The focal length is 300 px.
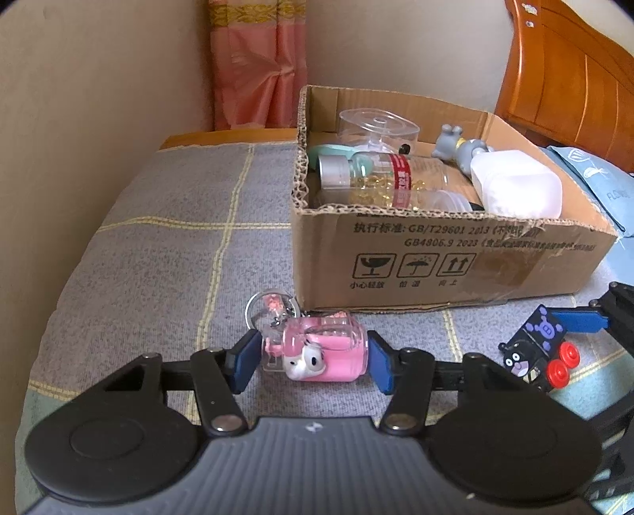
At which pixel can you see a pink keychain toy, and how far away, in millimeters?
[321, 353], 124 millimeters

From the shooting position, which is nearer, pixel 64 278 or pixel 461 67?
pixel 64 278

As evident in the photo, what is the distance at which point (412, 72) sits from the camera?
0.810 meters

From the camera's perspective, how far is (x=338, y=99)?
0.972 feet

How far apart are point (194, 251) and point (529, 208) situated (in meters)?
0.245

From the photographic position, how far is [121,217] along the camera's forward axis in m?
0.225

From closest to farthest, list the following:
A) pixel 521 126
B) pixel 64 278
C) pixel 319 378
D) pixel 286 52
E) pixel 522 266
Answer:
pixel 319 378, pixel 522 266, pixel 64 278, pixel 286 52, pixel 521 126

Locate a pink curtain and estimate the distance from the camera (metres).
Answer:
(258, 67), 0.556 metres

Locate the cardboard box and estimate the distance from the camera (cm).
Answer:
(456,254), 14.1 cm

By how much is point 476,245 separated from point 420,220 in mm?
41

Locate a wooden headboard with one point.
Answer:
(567, 75)

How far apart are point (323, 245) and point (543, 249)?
0.137 metres

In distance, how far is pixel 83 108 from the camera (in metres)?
0.223

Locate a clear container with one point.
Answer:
(377, 127)

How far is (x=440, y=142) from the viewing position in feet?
0.910

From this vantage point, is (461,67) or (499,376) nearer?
(499,376)

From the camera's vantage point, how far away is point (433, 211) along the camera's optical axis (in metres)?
0.125

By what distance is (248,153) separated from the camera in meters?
0.304

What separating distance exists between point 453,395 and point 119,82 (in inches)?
19.09

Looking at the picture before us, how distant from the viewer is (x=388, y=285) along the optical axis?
6.18 inches

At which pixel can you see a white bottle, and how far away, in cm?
[515, 186], 16.8 cm

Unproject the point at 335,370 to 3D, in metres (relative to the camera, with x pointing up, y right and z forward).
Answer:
(-0.047, 0.009, 0.125)

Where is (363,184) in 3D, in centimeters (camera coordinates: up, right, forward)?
(5.2, 3.1, 18.3)
